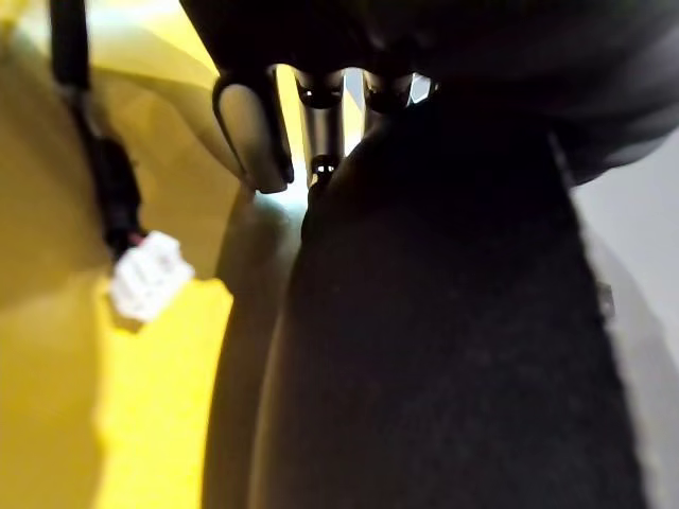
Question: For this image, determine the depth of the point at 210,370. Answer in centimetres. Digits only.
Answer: 6.3

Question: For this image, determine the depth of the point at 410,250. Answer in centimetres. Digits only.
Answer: 5.2

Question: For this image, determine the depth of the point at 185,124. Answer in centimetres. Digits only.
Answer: 7.9

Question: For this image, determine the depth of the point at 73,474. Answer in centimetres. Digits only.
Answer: 3.9

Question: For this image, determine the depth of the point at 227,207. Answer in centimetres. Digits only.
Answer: 8.2

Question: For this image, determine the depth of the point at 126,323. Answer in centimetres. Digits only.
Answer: 5.0

